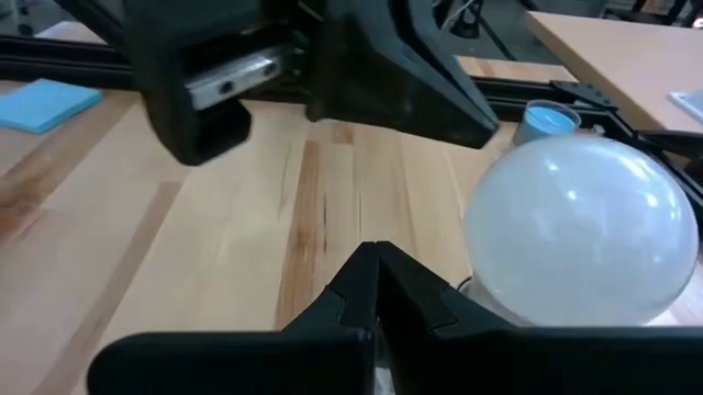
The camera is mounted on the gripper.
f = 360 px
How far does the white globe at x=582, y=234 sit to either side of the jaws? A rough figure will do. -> Something like 6 centimeters right.
